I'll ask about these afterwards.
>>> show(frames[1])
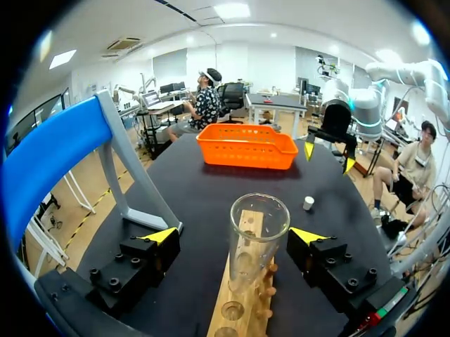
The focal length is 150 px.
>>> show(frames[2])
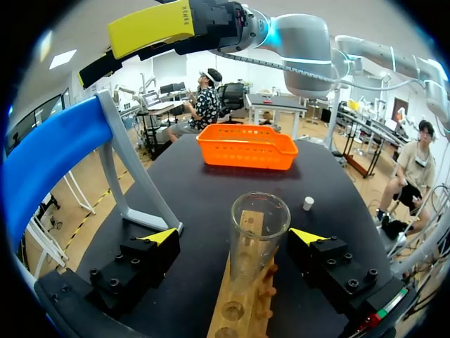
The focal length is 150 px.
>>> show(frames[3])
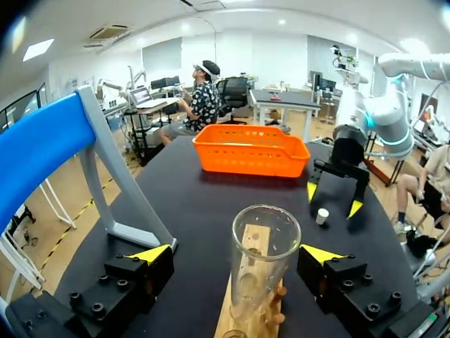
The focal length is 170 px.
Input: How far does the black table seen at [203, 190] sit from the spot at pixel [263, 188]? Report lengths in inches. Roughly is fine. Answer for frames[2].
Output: 6 inches
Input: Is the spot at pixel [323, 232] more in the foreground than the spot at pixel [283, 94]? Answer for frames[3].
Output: Yes
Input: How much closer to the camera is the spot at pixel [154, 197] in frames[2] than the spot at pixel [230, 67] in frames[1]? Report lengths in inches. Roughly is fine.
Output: 149 inches
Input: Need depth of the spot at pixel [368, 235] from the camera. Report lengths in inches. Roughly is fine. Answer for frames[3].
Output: 9 inches
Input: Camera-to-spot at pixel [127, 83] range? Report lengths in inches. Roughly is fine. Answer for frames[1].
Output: 134 inches
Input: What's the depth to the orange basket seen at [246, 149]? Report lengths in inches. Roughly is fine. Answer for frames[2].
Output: 16 inches
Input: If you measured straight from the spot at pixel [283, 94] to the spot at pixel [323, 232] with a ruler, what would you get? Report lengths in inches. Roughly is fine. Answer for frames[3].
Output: 87 inches
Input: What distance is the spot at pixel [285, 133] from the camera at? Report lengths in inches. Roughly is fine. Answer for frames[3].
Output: 85 inches
